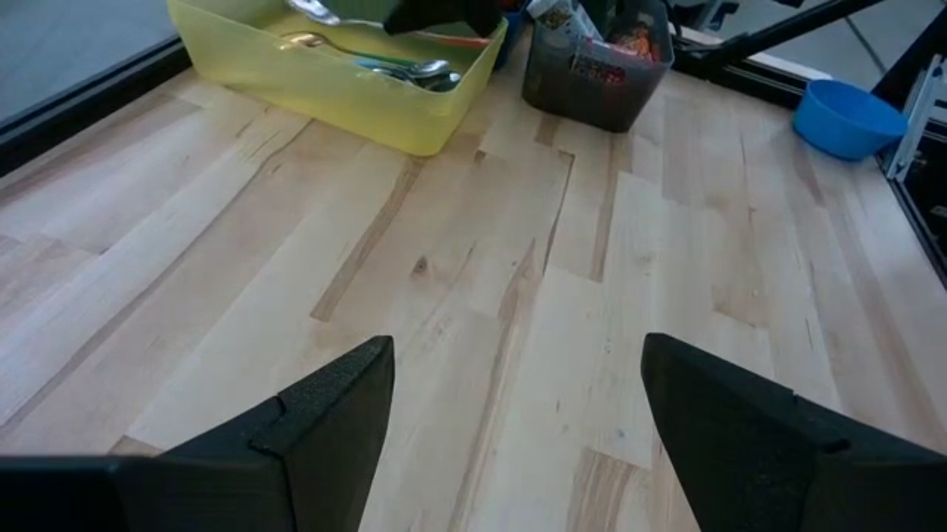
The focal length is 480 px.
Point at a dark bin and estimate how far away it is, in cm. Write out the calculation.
Pixel: (589, 83)
Opposite edges: (532, 46), (662, 72)
Span in the image = sqrt((662 - 532)^2 + (72 - 46)^2) = 133 px
Real span ≈ 12.7 cm
Distance = focal length * real span / span in the image = 480 * 12.7 / 133 = 45.8 cm
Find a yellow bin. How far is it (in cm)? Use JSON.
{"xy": [311, 80], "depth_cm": 38.7}
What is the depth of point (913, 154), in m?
0.567
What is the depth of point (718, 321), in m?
0.355
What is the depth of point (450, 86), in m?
0.483
